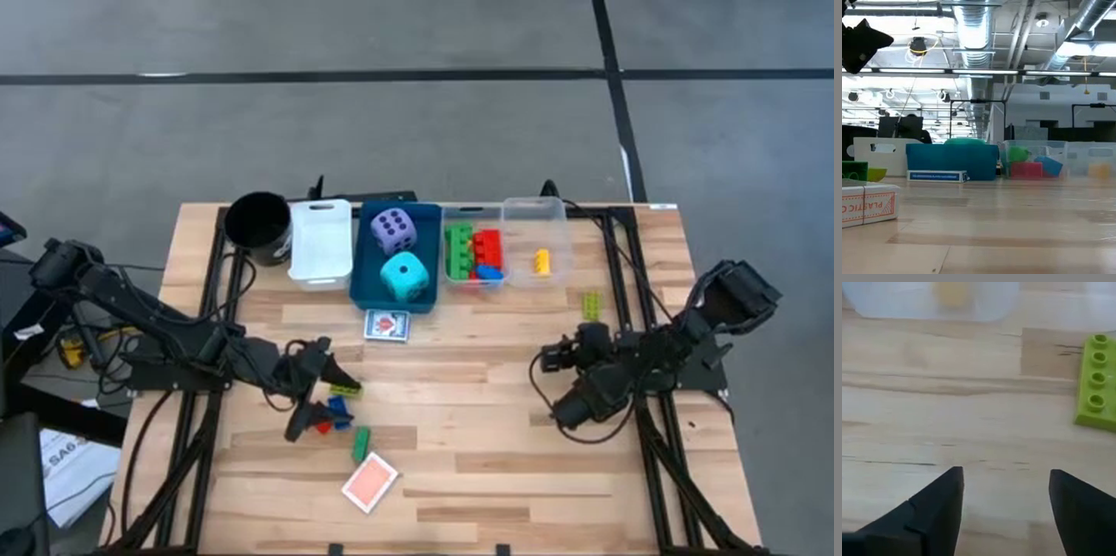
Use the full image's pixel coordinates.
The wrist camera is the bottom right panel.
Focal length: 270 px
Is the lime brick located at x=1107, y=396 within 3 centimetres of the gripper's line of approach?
No
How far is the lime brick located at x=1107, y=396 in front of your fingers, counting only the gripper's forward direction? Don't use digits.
Five centimetres
